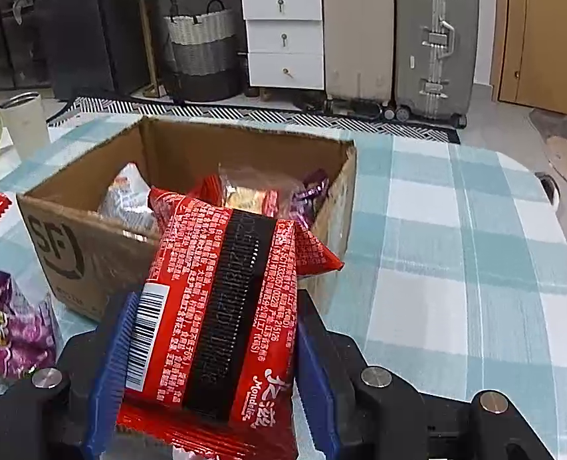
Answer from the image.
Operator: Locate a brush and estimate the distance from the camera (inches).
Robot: Not visible.
Operator: Which sits in front relative to the camera, the spot at (434, 171) or the spot at (123, 359)?
Robot: spot at (123, 359)
Operator: Find the box. Give the pixel, then the depth in inches.
Robot: (72, 253), 9.7 inches
Operator: Guess how far the spot at (123, 75) is from the lens. I need it in inches.
Robot: 83.8
Operator: please estimate depth for the purple bag at (15, 332)
I need it in inches.
Robot: 8.9
